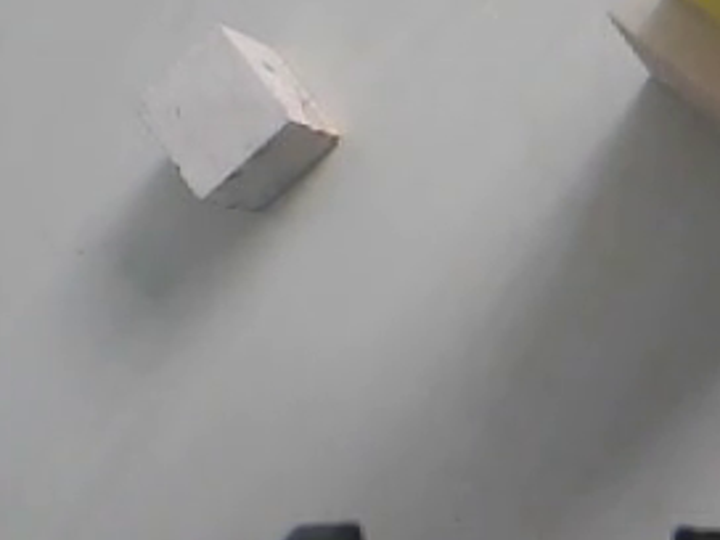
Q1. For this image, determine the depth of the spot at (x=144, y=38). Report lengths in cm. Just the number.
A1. 46

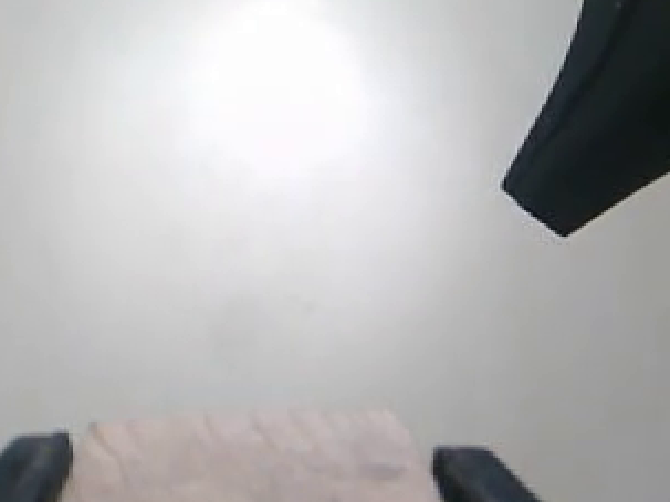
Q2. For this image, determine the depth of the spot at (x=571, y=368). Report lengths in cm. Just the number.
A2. 51

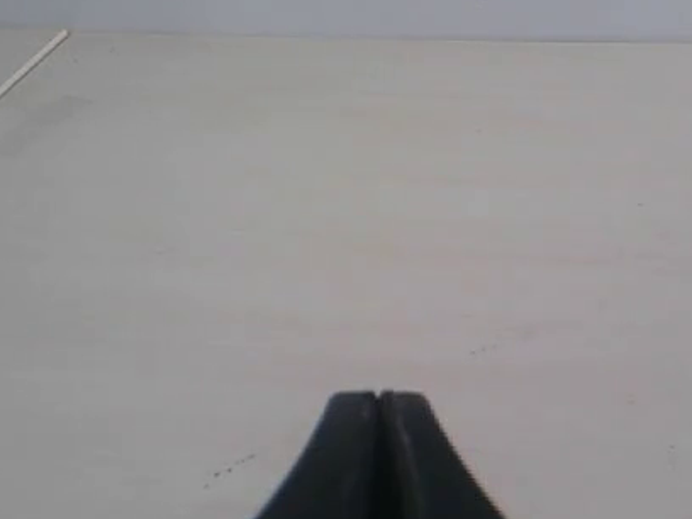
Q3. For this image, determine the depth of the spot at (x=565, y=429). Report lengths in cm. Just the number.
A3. 34

